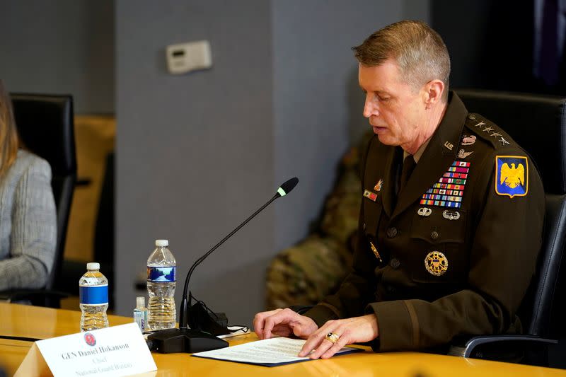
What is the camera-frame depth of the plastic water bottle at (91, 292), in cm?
562.7
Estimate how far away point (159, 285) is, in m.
5.799
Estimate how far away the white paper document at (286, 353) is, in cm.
548.8
